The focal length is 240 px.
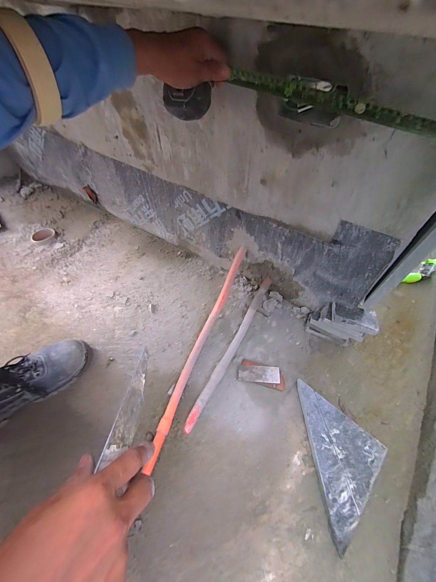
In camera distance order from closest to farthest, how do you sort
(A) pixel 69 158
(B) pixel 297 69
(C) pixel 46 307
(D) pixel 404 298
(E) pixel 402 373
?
(B) pixel 297 69, (E) pixel 402 373, (C) pixel 46 307, (D) pixel 404 298, (A) pixel 69 158

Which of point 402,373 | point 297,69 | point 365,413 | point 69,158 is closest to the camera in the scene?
point 297,69

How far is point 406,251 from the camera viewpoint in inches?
17.94

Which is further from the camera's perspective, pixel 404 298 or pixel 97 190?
pixel 97 190

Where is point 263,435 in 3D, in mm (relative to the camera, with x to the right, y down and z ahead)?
(101, 317, 523)

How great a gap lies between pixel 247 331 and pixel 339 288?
0.257m

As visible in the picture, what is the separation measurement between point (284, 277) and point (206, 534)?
0.574m

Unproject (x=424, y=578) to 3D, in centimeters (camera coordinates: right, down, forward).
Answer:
(31.4, 43.6, 36.5)

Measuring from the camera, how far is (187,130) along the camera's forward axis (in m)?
0.529

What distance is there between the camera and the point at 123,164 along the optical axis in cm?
72.8

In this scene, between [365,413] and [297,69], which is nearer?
[297,69]

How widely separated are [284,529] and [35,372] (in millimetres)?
591

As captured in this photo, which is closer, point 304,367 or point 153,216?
point 304,367

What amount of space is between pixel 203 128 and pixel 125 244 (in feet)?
1.685

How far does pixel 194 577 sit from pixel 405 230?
2.314 ft

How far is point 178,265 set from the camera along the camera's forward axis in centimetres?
81.1

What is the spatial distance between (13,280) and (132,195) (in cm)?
48.4

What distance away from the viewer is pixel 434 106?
32.4 cm

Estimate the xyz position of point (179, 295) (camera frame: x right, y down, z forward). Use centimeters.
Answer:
(-12.1, 1.4, 74.0)

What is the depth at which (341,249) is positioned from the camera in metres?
0.528

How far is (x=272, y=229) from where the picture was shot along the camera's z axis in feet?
1.933

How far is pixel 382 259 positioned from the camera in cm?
49.2

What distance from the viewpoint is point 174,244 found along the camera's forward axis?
0.856 meters
